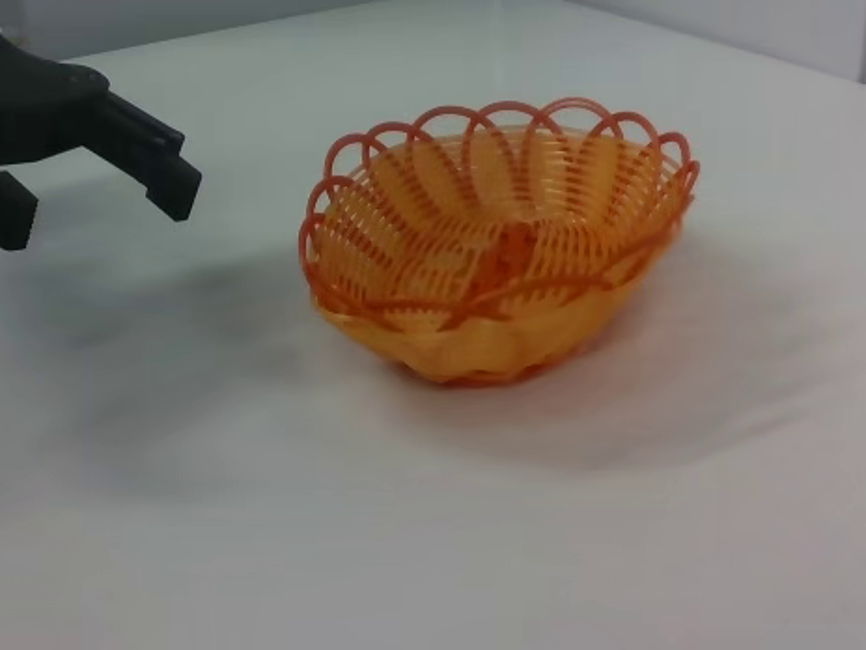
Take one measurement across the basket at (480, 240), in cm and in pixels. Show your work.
Physical span: about 13.3 cm
Opposite edges: (300, 254), (679, 232)
Span in pixels = sqrt((679 - 300)^2 + (254 - 232)^2) = 380 px
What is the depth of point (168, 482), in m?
0.360
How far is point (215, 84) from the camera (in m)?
0.791
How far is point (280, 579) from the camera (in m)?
0.313
